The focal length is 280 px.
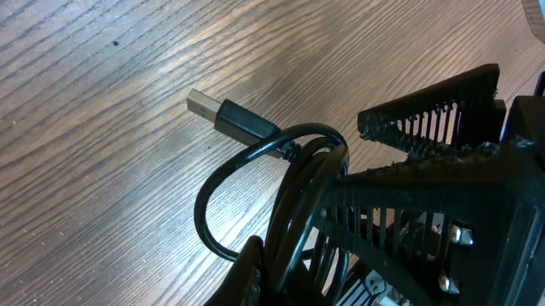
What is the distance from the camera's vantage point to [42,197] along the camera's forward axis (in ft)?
0.66

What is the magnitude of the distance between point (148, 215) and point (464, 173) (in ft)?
0.78

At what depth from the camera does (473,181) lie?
7.2 centimetres

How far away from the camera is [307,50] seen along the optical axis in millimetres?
282

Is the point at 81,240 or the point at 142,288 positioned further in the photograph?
the point at 142,288

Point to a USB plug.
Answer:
(223, 115)

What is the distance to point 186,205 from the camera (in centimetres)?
25.7

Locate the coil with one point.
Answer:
[294,182]

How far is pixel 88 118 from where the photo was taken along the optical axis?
203 mm

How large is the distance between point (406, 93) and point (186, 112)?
0.29 m

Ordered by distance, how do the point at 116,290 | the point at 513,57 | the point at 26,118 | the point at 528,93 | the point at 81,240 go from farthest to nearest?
1. the point at 528,93
2. the point at 513,57
3. the point at 116,290
4. the point at 81,240
5. the point at 26,118

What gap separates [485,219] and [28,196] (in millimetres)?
262

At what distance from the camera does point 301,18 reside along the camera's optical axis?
27.0 centimetres

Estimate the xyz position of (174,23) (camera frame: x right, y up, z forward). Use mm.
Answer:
(-78, 103, 216)

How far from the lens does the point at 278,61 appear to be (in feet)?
0.88

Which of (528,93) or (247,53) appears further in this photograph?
(528,93)

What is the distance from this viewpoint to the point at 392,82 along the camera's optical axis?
355 millimetres

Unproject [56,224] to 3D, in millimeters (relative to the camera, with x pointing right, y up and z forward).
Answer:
(-165, -54, 208)

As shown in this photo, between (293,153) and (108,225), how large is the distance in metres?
0.20
